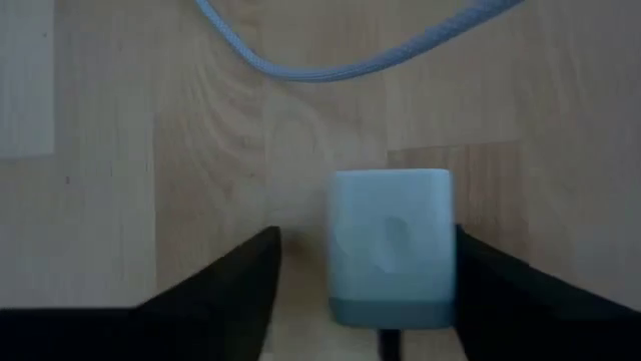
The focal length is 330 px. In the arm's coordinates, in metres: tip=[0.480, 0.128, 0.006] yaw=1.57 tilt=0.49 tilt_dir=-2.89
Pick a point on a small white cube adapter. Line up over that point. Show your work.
Small white cube adapter: pixel (391, 246)
Where the gripper would land: (354, 237)
Gap right in the picture ≈ 0.010 m
Gap up in the picture ≈ -0.001 m
Picture right, in the arm's axes = (cos(yaw), sin(yaw)) = (cos(1.57), sin(1.57)) = (0.001, 1.000)
Picture up, in the arm's axes = (-sin(yaw), cos(yaw)) = (-1.000, 0.001)
Move = gap right × picture right + gap up × picture up = 0.010 × (0.001, 1.000) + (-0.001) × (-1.000, 0.001) = (0.001, 0.010) m
New position = tip + move = (0.480, 0.128) + (0.001, 0.010) = (0.481, 0.138) m
Distance to move = √(0.001² + 0.010²) = 0.010 m
Lined up to begin with (within 0.02 m)? 0.010 < 0.02, so yes
